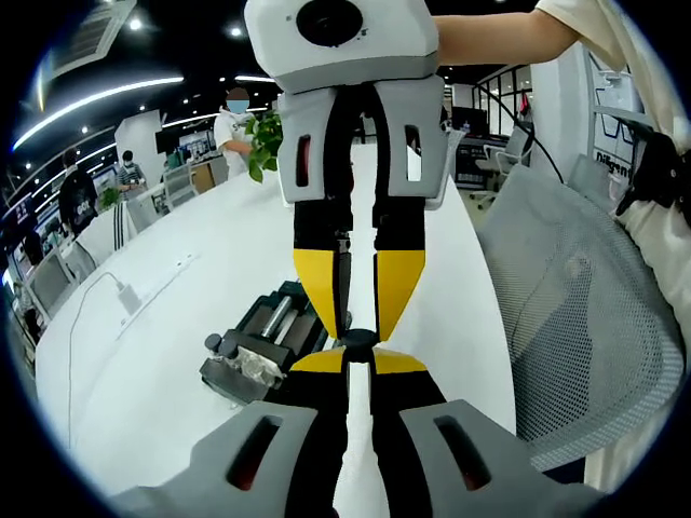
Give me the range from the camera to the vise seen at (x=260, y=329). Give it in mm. Around 222 mm
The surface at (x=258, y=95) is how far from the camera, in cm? Around 452.0 cm
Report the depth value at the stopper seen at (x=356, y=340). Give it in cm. Around 11.0 cm
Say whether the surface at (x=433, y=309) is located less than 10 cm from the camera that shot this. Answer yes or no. No
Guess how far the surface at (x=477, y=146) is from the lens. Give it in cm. Around 231.5 cm
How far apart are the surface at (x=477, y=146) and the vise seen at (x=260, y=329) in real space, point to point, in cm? Around 299.7 cm
